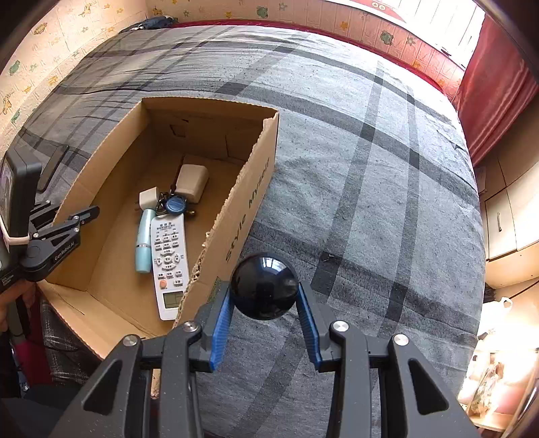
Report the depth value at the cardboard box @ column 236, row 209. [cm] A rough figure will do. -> Approximately 18 cm.
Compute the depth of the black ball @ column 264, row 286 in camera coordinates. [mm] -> The camera is 101 mm from the black ball @ column 264, row 286.
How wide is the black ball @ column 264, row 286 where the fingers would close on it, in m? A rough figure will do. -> Close to 0.04 m.
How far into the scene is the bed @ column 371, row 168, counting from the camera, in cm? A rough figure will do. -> Roughly 32 cm.
